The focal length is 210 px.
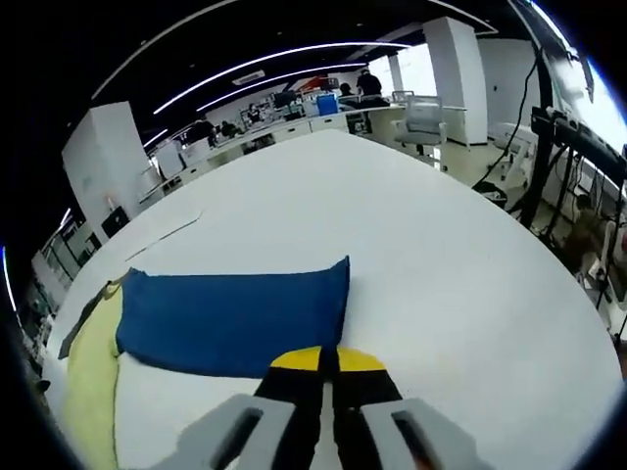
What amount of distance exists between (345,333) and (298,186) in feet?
0.978

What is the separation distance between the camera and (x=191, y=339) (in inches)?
6.12

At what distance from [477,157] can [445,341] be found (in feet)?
10.853

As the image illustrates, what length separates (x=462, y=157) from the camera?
2220 mm

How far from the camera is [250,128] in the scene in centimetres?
400.7

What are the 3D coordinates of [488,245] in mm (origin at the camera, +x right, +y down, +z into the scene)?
(168, -5, 163)

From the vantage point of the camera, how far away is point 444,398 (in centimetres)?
8.6

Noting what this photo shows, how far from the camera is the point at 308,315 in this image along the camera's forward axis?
0.156m

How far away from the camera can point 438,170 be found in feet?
1.009

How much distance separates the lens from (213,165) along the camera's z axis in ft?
6.145

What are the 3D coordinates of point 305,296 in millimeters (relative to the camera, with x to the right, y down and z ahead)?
(-16, 39, 172)

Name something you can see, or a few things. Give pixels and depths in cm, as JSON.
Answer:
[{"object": "strip", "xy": [176, 231], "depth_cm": 38.7}, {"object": "blue sleeve", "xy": [230, 315], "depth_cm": 17.2}]

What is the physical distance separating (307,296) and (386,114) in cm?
258.3

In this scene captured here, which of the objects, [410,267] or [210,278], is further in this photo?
[210,278]

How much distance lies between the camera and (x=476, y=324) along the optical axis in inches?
4.48

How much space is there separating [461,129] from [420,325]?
368.2 cm

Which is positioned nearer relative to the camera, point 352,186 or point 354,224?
point 354,224
